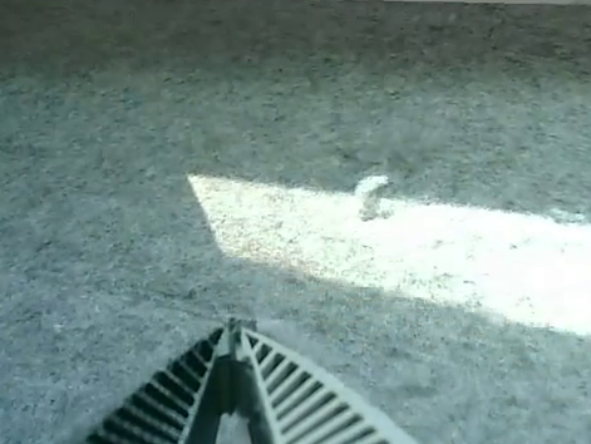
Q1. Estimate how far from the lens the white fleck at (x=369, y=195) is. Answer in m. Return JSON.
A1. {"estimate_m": 0.284}

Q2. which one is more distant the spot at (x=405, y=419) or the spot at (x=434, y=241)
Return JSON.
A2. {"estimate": "spot at (x=434, y=241)"}

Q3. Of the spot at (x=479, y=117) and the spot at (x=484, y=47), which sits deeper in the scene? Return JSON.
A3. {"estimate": "spot at (x=484, y=47)"}

